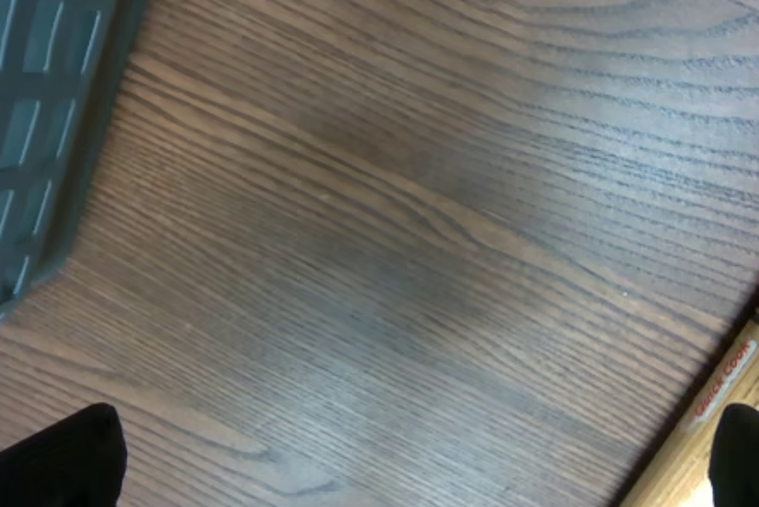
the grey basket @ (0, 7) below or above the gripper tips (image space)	above
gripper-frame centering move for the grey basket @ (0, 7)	12.3cm left, then 6.2cm up
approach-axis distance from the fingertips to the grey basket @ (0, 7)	10.9cm
